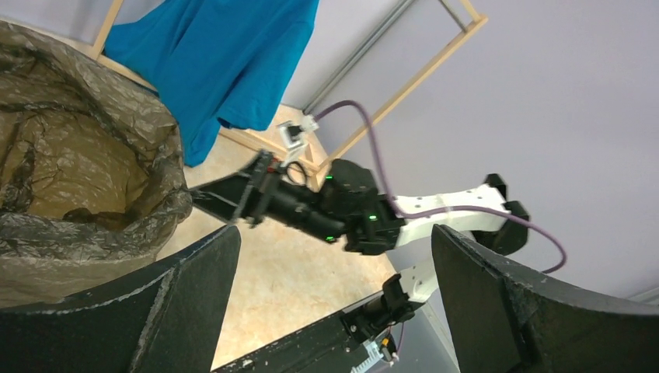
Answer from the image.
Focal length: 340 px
Next, the distance between the spot at 207,151 and the spot at 595,284. Measure in millimetres. Return JSON. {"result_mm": 947}
Which has the lower depth value, the spot at 226,331 or the spot at 604,246? Return JSON. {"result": "spot at 226,331"}
Camera distance of the spot at 574,269 in millimetres? Return JSON. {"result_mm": 809}
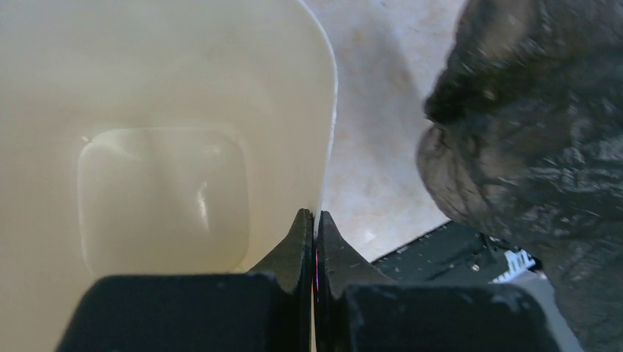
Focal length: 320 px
Next, the distance between the spot at 216,103 and the spot at 112,238. Measure in millimetres. Return JSON. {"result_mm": 145}
Which has the lower depth value, the spot at 344,36 or the spot at 112,238? Return JSON. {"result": "spot at 112,238"}
Camera distance of the spot at 216,103 in millimetres? Return JSON. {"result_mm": 242}
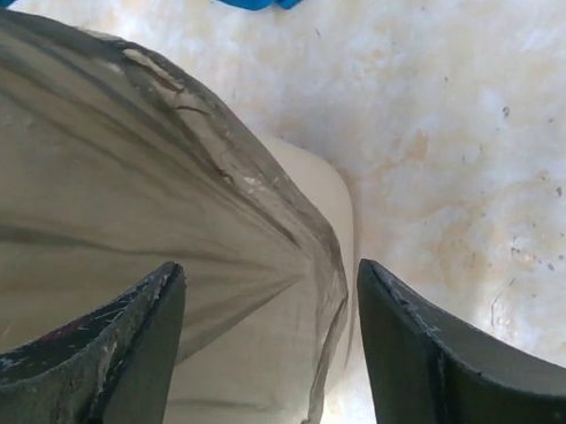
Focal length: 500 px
Next, the distance between the spot at 502,17 and the spot at 394,18. Measure in millimetres. Return JSON. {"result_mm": 73}
Which has the lower depth value, the spot at 365,60 or the spot at 169,184? Return JSON. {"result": "spot at 169,184"}
Camera distance of the spot at 50,361 in millimetres? Return JSON. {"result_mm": 76}
